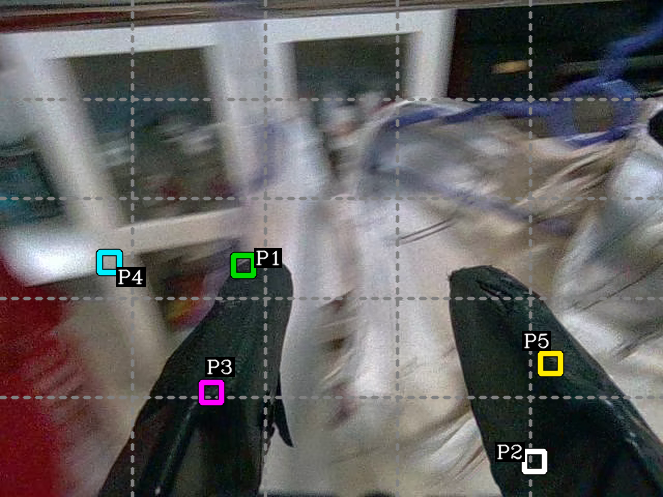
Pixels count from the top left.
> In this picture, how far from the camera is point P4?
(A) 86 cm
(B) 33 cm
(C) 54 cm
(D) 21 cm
A
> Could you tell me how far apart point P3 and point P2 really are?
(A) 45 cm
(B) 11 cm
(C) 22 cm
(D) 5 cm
D
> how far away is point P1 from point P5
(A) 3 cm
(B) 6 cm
B
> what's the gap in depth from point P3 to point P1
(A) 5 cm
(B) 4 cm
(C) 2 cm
B
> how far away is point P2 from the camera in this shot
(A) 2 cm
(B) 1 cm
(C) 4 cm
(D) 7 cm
D
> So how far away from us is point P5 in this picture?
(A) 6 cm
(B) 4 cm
A
